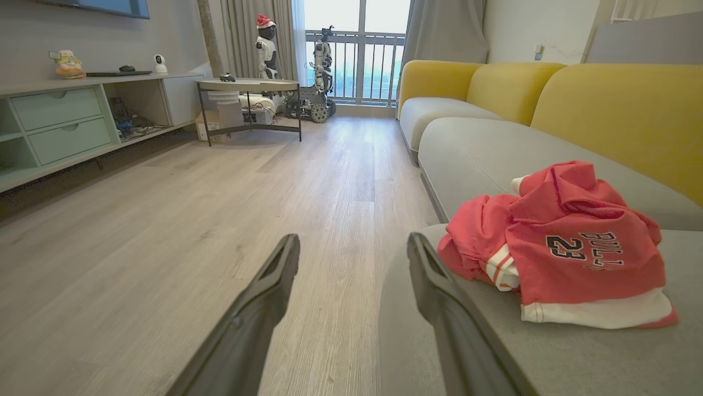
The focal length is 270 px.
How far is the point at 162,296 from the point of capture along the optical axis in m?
0.78

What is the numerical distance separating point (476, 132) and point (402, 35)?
2.83m

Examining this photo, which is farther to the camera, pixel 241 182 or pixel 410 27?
pixel 410 27

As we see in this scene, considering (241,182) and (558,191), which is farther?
(241,182)

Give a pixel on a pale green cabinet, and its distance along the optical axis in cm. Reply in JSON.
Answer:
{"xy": [58, 118], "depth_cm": 122.3}

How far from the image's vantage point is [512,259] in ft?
0.92

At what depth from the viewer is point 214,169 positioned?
5.581ft

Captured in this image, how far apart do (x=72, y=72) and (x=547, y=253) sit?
223.1cm

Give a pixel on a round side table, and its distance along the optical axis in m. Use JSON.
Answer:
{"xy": [246, 84], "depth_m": 2.039}

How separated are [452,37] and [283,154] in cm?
246.4

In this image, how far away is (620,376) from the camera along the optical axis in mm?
223

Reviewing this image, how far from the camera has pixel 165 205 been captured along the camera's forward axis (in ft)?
4.16

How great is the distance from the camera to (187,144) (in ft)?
7.13

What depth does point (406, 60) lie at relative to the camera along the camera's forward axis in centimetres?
332.0

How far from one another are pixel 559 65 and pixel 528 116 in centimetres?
30.3

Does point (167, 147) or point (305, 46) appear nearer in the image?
point (167, 147)

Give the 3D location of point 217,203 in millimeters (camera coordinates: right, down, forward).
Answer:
(-632, 27, 1300)

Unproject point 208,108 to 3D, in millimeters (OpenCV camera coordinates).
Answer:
(-1110, -699, 2123)

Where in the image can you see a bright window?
(357,49)

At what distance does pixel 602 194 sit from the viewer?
282mm
